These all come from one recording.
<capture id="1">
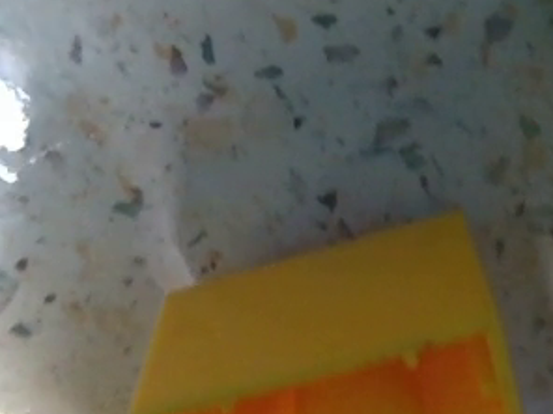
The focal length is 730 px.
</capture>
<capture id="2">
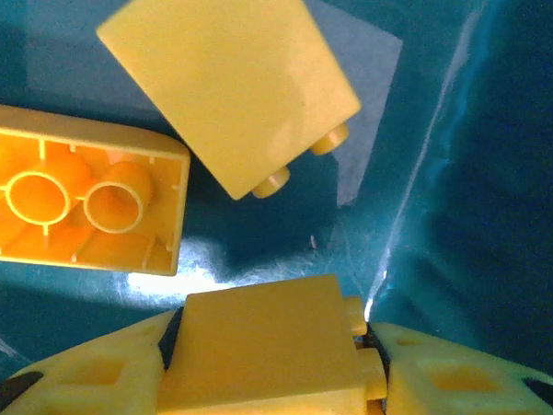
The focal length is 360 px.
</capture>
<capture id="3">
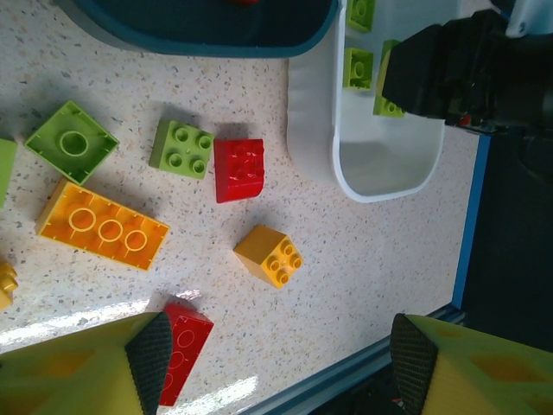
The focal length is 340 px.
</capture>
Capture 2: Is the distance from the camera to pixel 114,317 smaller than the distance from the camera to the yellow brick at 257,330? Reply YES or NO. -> NO
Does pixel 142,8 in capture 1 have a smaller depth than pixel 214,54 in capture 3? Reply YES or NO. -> YES
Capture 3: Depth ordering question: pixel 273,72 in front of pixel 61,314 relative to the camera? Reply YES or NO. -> NO
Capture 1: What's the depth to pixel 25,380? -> 9.0 centimeters
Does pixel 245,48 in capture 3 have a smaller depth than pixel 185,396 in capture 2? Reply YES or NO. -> NO
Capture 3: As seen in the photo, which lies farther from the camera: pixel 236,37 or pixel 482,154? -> pixel 482,154
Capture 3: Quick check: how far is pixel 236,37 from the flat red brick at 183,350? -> 22.5 centimeters
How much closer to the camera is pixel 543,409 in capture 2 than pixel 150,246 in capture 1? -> 2.7 centimeters
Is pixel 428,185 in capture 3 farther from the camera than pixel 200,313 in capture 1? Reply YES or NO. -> YES
